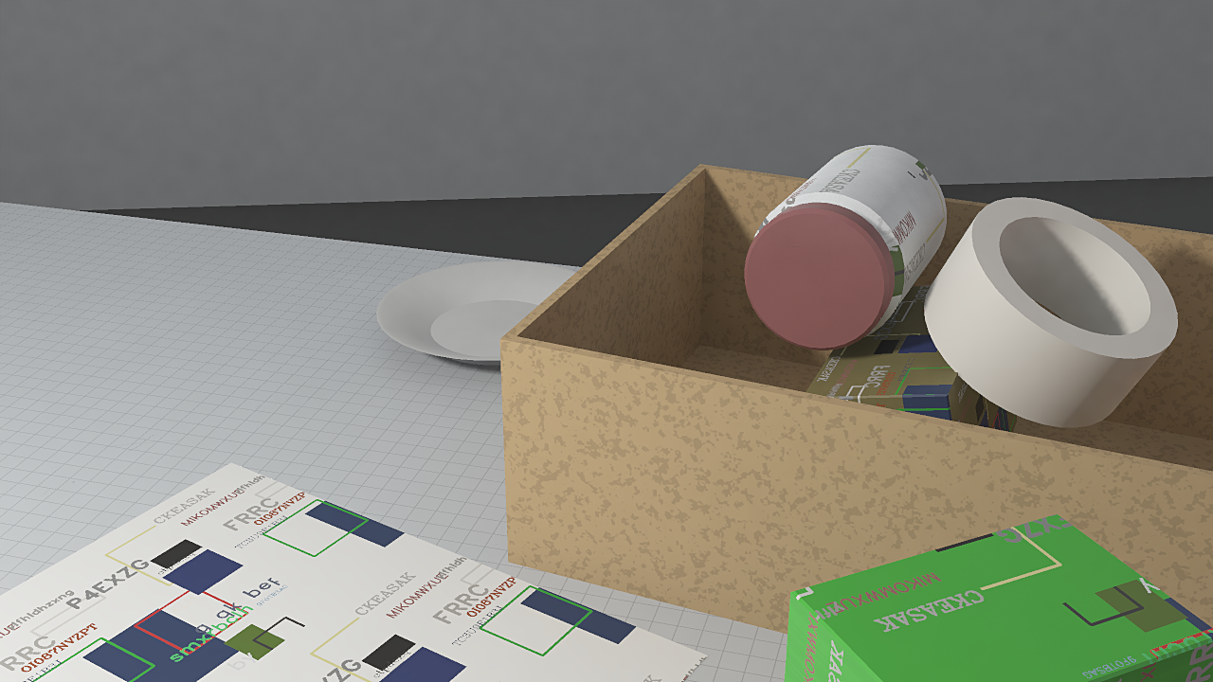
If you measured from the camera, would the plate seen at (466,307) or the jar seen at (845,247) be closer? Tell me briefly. Looks like the jar.
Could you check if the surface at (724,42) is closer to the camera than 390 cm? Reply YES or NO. YES
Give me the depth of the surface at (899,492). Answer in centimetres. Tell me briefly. That's 58 cm.
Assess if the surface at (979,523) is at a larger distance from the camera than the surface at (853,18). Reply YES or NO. NO
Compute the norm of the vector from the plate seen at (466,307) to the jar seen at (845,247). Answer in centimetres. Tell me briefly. It's about 35 cm.
